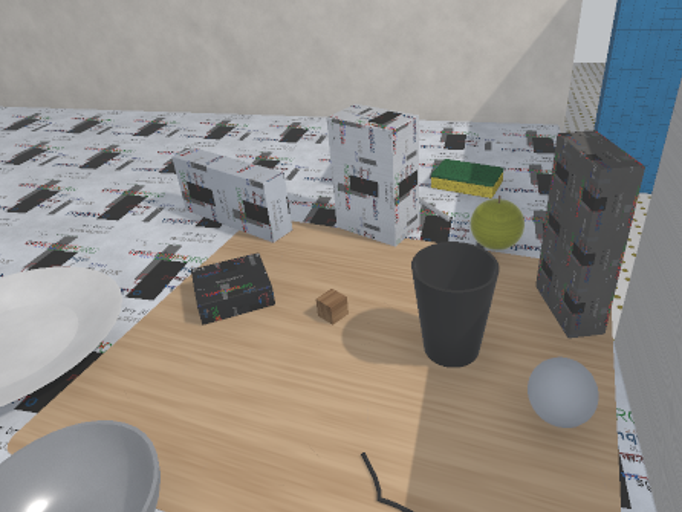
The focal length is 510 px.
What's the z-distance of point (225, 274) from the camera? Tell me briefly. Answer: The estimated depth of point (225, 274) from the camera is 24.3 inches.
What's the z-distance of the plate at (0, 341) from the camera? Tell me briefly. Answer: The estimated depth of the plate at (0, 341) from the camera is 23.3 inches.
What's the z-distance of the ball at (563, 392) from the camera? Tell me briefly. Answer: The estimated depth of the ball at (563, 392) from the camera is 15.9 inches.
